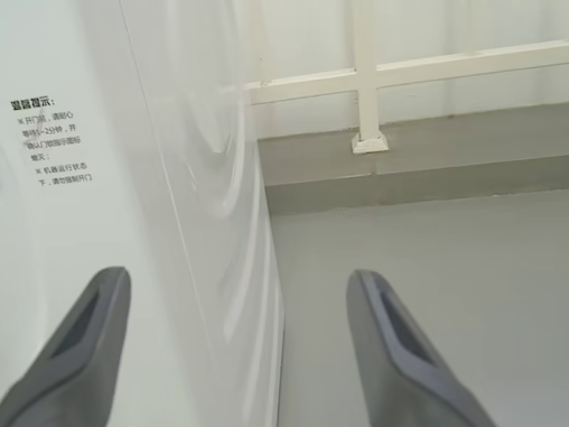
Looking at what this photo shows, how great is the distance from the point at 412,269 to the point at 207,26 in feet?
1.84

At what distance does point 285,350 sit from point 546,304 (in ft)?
1.17

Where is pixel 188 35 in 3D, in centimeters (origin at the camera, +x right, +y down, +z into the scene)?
(-6.8, -12.7, 38.1)

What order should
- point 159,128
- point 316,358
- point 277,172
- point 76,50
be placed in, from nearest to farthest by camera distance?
point 76,50
point 159,128
point 316,358
point 277,172

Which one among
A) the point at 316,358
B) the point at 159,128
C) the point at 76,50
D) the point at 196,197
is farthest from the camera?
the point at 316,358

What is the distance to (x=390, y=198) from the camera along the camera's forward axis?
1.03 meters

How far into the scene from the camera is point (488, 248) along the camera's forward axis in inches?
35.36

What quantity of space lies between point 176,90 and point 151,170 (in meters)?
0.08

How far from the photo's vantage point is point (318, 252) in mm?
934

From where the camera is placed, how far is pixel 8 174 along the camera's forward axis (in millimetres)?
278

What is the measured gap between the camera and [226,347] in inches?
17.02

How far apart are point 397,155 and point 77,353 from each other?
1018 mm

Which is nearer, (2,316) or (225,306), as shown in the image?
(2,316)

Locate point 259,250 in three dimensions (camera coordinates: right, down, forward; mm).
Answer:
(-29, 40, 609)

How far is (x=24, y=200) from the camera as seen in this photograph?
0.880 feet

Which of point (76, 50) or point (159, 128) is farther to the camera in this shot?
point (159, 128)

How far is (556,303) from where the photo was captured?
78.0 cm

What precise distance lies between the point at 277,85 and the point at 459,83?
1.251ft

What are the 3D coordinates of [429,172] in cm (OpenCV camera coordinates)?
(25.4, -7.5, 100.7)

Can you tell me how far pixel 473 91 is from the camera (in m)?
1.13

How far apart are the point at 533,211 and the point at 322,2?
50.9 cm

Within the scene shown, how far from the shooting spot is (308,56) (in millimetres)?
1030

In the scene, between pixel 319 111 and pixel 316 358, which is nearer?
pixel 316 358
